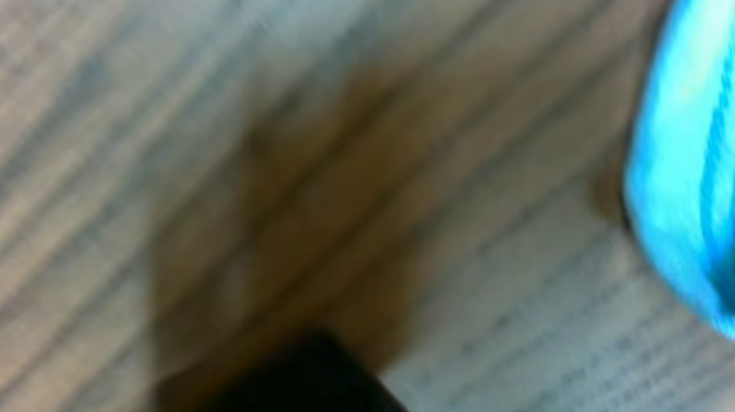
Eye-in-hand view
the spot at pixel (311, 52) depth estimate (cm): 9
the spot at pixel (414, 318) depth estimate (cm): 10
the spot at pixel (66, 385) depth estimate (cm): 10
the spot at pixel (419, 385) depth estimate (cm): 10
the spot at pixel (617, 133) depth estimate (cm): 9
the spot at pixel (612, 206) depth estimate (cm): 10
